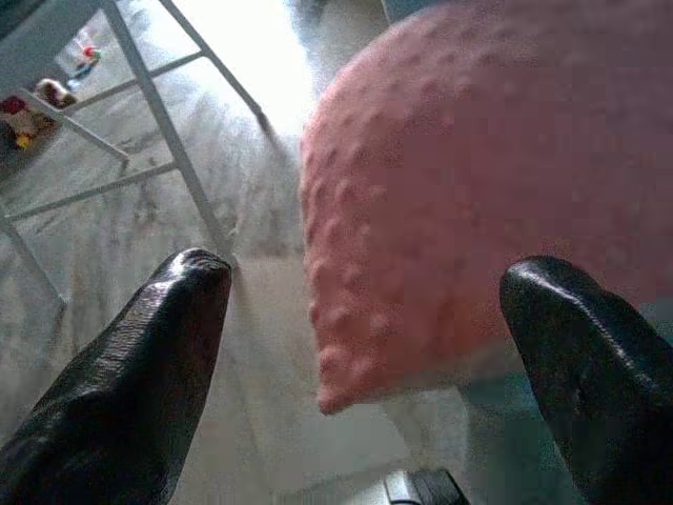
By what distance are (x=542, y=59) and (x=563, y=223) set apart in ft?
0.25

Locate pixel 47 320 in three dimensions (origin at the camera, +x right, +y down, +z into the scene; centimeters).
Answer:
(-59.5, 13.4, 87.8)

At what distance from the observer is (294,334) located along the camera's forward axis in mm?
642

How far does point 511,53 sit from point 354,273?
12.0cm

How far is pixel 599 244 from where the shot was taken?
152mm

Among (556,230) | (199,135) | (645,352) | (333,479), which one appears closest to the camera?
(645,352)

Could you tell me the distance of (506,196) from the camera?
16.7 centimetres

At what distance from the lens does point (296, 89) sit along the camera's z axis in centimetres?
96.4

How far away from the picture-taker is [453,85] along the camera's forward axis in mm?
192

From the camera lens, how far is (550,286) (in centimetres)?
8.1

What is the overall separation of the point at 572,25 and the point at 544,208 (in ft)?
0.29

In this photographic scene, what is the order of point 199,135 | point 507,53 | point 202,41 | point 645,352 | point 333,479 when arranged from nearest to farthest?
point 645,352 < point 507,53 < point 333,479 < point 202,41 < point 199,135

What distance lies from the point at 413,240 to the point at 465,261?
0.073ft

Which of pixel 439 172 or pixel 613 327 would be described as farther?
pixel 439 172

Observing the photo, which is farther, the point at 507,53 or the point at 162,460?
the point at 507,53

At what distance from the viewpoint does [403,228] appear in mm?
179

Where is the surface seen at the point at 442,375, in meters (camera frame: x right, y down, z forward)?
(0.039, 0.046, 0.163)

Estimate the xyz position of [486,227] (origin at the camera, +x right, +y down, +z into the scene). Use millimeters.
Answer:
(57, -10, 166)

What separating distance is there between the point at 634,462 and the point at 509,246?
0.356 feet

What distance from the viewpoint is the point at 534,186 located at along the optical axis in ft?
0.54

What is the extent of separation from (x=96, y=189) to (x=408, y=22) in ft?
2.23

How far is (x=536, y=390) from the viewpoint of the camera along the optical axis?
0.09 m

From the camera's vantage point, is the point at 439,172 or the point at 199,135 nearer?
the point at 439,172
